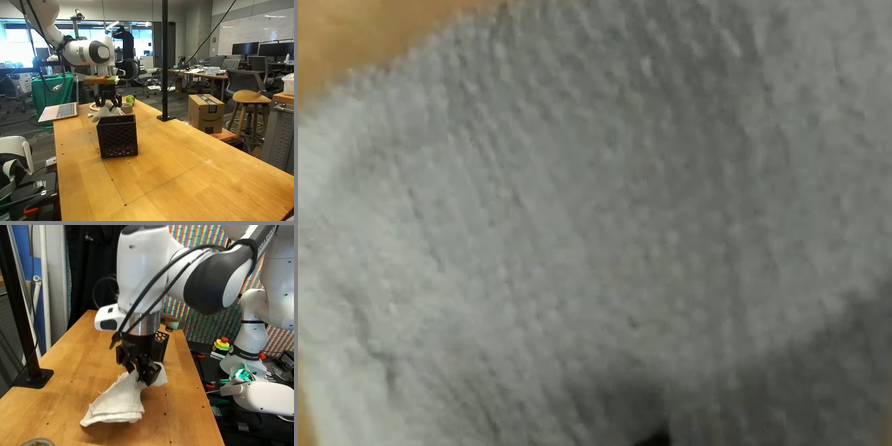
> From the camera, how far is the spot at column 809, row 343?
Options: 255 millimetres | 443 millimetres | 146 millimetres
146 millimetres
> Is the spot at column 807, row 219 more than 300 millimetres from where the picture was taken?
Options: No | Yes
No
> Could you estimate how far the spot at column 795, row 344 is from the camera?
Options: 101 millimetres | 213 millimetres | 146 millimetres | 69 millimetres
146 millimetres
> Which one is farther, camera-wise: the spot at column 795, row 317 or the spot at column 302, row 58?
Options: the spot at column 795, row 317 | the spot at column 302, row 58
the spot at column 302, row 58
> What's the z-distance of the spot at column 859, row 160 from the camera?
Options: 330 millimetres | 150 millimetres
150 millimetres
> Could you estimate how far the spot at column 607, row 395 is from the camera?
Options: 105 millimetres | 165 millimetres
165 millimetres
